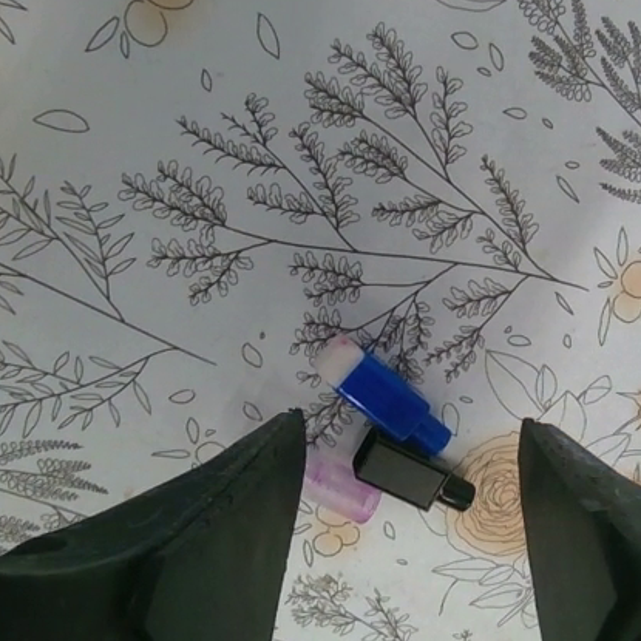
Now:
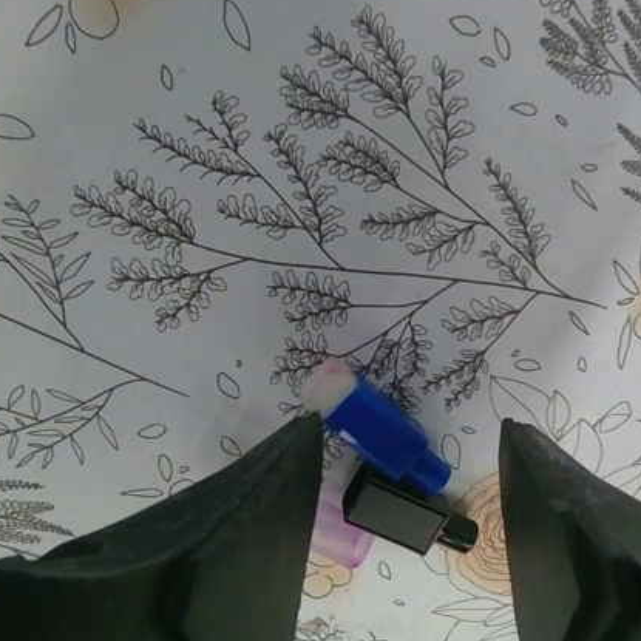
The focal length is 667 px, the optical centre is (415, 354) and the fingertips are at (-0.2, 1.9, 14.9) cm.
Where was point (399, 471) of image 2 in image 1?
[404, 434]
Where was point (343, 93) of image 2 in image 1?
[359, 96]
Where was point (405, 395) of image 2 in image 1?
[409, 367]
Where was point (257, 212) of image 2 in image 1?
[281, 199]
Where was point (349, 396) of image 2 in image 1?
[357, 368]
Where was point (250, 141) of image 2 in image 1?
[277, 137]
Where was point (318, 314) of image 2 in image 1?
[334, 291]
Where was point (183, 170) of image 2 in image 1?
[217, 161]
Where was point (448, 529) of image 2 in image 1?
[448, 488]
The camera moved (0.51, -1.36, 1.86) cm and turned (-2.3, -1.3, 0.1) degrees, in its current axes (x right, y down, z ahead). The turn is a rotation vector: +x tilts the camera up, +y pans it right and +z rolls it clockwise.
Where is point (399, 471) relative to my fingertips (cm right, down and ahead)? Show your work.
Same point in image 1: (404, 434)
Lens distortion: small
Corrected for the turn = (404, 434) rotated by (2.3, 1.3, -0.1) degrees = (419, 407)
Disparity in y = 407 − 471 = -64 px
Pixels from centre = 407 − 354 = 53 px
Depth = (focal length × move down − pixels from centre × move ahead) ÷ disparity = (667 × (-1.36) − 53 × 1.86) ÷ (-64) = (-907.12 − 98.58) ÷ (-64) = -1005.7 ÷ (-64) = 15.7 cm
Right of the camera = (x − centre x) × depth ÷ focal length = (399 − 415) × 15.7 ÷ 667 = -0.4 cm
Down from the camera = (y − centre y) × depth ÷ focal length = (471 − 354) × 15.7 ÷ 667 = 2.8 cm
Offset = (right, down, depth) − fingertips = (-0.4, 2.8, 15.7) − (-0.2, 1.9, 14.9) = (-0.2, 0.9, 0.8) cm
Would the fingertips close on that exact spot? maybe
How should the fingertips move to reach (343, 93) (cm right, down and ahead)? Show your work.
Same point in image 1: (359, 96)
Lens distortion: small
Corrected for the turn = (359, 96) rotated by (2.3, 1.3, -0.1) degrees = (373, 65)
Disparity in x = 373 − 343 = 30 px
Pixels from centre = 373 − 415 = -42 px
Depth = (focal length × move right − pixels from centre × move ahead) ÷ disparity = (667 × 0.51 − (-42) × 1.86) ÷ 30 = (340.17 − (-78.12)) ÷ 30 = 418.29 ÷ 30 = 13.9 cm
Right of the camera = (x − centre x) × depth ÷ focal length = (343 − 415) × 13.9 ÷ 667 = -1.5 cm
Down from the camera = (y − centre y) × depth ÷ focal length = (93 − 354) × 13.9 ÷ 667 = -5.4 cm
Offset = (right, down, depth) − fingertips = (-1.5, -5.4, 13.9) − (-0.2, 1.9, 14.9) = (-1.3, -7.3, -1.0) cm
Would the fingertips close on that exact spot? no
